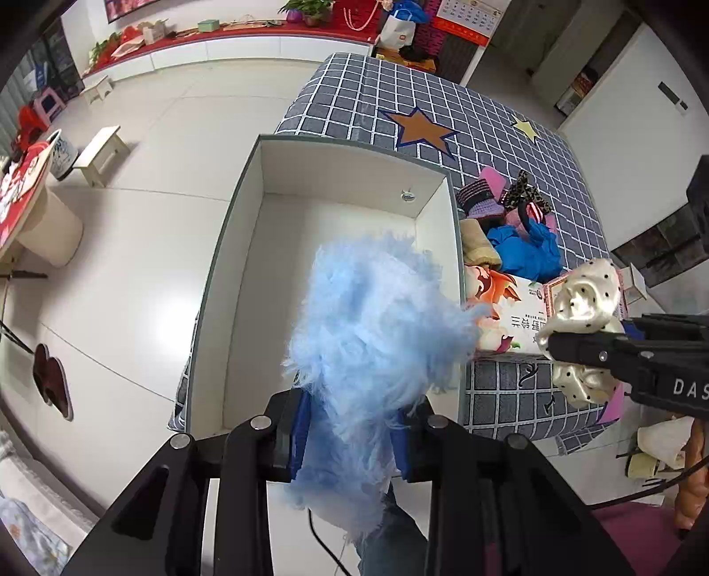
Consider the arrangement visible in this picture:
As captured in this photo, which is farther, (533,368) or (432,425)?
(533,368)

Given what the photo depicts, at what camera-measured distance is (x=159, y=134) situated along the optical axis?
976 millimetres

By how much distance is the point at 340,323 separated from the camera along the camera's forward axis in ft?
0.27

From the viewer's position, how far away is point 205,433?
0.18 meters

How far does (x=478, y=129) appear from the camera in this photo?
0.45m

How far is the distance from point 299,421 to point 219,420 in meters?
0.19

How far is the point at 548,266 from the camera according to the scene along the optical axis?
0.29 meters

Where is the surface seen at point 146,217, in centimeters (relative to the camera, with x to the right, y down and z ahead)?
(-82.0, -34.5, 85.0)

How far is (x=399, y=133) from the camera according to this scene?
39.3 centimetres

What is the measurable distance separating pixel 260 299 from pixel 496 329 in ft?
0.80

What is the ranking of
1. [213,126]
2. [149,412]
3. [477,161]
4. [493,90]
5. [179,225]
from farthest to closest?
[493,90]
[213,126]
[179,225]
[149,412]
[477,161]

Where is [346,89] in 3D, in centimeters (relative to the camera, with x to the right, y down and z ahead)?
(-0.2, -40.8, 40.5)

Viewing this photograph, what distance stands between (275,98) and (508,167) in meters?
1.30

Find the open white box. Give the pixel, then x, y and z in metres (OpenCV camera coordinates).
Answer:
(295,243), at (-0.059, -0.066, 0.299)

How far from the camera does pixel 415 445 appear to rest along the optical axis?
0.232 ft

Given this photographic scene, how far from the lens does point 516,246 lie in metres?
0.30

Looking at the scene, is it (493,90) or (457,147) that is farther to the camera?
(493,90)

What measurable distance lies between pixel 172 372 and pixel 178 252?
424 mm
